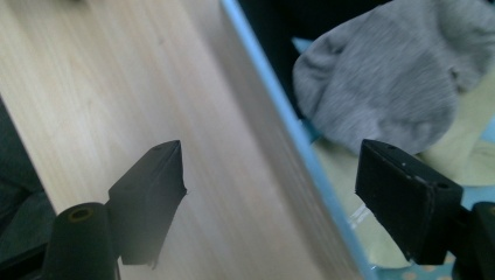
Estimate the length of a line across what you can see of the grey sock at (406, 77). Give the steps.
Real size: about 13.4 cm
Opposite edges: (293, 77), (481, 77)
Size in pixels = 481 - 293 = 188 px
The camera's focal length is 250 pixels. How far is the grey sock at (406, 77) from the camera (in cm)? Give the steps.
Depth = focal length * real size / size in pixels = 250 * 13.4 / 188 = 17.8 cm
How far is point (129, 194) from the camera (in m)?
0.064
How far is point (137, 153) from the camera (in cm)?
21.8
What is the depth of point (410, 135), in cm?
18.3
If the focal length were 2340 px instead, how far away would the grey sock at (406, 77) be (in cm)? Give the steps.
Depth = focal length * real size / size in pixels = 2340 * 13.4 / 188 = 166.8 cm
